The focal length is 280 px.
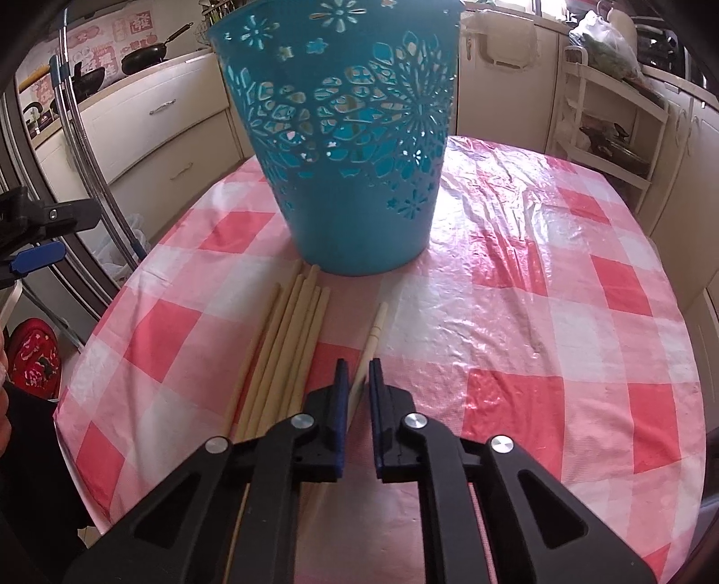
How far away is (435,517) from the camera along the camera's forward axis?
0.143 ft

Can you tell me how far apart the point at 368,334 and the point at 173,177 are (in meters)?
1.276

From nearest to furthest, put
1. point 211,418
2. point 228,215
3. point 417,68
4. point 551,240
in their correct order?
1. point 417,68
2. point 211,418
3. point 551,240
4. point 228,215

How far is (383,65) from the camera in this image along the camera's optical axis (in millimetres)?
75

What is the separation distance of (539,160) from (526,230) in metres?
0.186

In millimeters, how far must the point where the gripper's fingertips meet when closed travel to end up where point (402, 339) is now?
30

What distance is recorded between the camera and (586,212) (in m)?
0.201

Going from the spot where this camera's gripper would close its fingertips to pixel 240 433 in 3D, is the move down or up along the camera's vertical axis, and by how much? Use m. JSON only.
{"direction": "down", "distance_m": 0.027}

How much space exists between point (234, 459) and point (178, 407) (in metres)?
0.089

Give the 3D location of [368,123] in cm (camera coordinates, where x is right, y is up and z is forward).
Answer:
(0.4, 7.2, 9.6)

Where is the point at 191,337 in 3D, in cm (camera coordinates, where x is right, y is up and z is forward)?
(-10.8, -2.3, 15.3)

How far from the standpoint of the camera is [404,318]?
15.0 centimetres

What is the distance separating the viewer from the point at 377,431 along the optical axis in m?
0.080

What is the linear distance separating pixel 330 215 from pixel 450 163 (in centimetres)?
20.2

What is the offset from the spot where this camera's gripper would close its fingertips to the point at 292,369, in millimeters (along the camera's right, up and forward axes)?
(-35, 2, 5)

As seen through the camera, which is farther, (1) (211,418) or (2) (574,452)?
(1) (211,418)

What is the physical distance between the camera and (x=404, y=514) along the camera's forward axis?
0.087 meters

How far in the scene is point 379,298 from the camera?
0.161 meters

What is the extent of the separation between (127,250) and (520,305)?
0.694 meters

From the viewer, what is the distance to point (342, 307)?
0.159m

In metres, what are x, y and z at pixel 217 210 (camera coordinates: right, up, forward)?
(-0.146, 0.093, 0.247)

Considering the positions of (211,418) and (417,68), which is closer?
(417,68)

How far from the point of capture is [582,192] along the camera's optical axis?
0.733 feet

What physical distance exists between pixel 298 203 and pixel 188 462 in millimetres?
126

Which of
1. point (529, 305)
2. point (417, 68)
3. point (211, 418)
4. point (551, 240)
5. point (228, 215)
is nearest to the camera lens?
point (417, 68)

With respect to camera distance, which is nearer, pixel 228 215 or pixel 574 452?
pixel 574 452

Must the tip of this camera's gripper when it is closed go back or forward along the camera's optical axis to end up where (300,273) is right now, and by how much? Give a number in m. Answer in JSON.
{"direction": "forward", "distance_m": 0.051}
